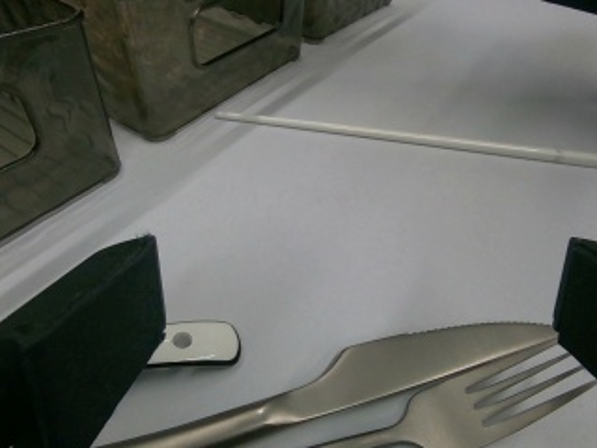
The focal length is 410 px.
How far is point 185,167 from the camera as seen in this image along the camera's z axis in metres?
0.220

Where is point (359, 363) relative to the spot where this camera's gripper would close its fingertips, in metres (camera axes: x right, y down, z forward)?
(0.005, 0.045, 0.036)

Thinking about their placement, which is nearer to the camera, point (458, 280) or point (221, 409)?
point (221, 409)

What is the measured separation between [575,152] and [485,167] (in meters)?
0.073

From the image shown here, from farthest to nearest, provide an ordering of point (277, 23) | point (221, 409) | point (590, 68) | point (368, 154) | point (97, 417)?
point (590, 68) > point (277, 23) > point (368, 154) > point (221, 409) > point (97, 417)

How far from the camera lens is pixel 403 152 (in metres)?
0.244

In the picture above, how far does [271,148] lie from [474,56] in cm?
23.0

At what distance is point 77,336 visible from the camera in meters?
0.065

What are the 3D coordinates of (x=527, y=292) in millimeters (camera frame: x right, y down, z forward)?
(104, 31, 177)

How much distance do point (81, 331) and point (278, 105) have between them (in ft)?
0.735

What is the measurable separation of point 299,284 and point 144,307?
0.097 meters

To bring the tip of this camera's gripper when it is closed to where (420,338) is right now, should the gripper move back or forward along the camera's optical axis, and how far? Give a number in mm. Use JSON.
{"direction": "forward", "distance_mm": 44}

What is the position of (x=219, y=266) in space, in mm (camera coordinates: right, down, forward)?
(-34, 18, 177)

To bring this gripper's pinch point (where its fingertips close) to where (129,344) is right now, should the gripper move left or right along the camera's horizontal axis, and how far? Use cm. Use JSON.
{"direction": "left", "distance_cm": 4.9}

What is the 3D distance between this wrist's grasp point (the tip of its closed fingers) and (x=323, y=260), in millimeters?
72

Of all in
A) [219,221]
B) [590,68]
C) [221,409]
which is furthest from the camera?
[590,68]

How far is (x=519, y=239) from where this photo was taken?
0.199 m

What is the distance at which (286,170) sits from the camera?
0.736ft

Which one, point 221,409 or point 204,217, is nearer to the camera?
point 221,409

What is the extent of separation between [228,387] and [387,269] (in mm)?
84

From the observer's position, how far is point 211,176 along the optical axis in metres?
0.217

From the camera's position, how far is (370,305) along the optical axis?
16.8 centimetres

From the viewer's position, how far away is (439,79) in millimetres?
313

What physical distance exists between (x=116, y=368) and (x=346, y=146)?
0.193m

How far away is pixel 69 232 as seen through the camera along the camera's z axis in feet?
0.606

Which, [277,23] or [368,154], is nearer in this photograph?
[368,154]

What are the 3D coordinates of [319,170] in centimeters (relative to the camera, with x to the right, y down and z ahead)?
(1.2, -3.0, 22.6)
